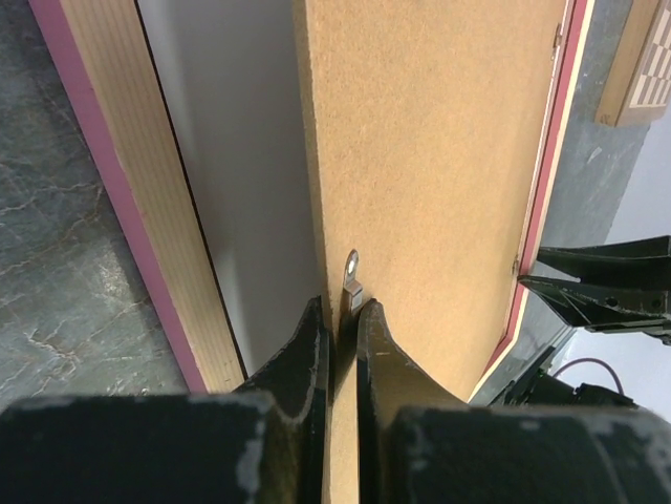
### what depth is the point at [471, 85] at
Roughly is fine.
0.20 m

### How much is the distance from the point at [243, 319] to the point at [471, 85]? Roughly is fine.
0.14 m

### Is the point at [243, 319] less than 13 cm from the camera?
No

